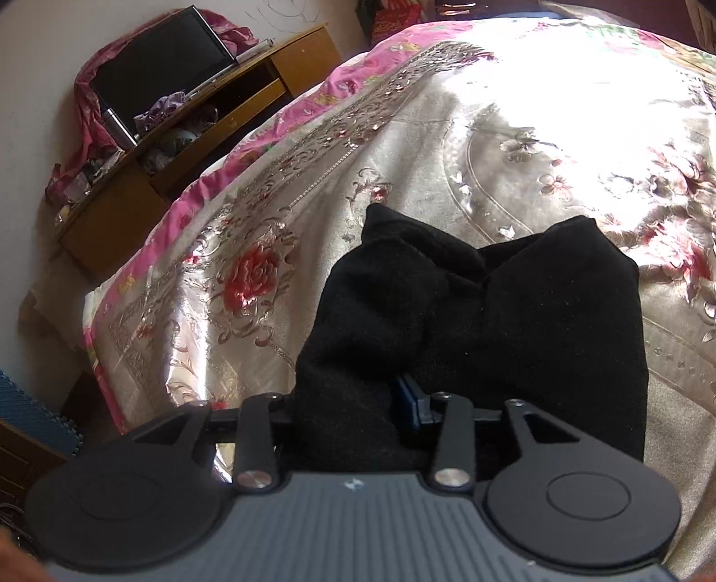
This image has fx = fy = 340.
Input: Tell me how far into the scene the wooden cabinet located at (186, 147) sits, measured from the camera. In cm, please.
Output: The wooden cabinet located at (186, 147) is at a depth of 94.3 cm.
Input: Guess how far the dark screen located at (154, 66) is from the lens. In cm, please.
Output: Along the camera's viewing axis, the dark screen located at (154, 66) is 98.0 cm out.
Input: For this image, determine the depth of pixel (442, 127). In cm, please.
Output: Measured from the camera, pixel (442, 127) is 37.8 cm away.
Input: How far is the shiny cream bedspread located at (249, 250) from me, looking through this camera? In cm, please.
Output: In this image, the depth of the shiny cream bedspread located at (249, 250) is roughly 40.6 cm.
Input: Answer this for the image: pixel (214, 524) closer to the camera than pixel (252, 281)?
Output: Yep.
Input: Say which is more distant from the camera: pixel (121, 340) or pixel (429, 221).
Output: Comparing how far pixel (121, 340) and pixel (429, 221) are from the camera, the farther is pixel (121, 340).
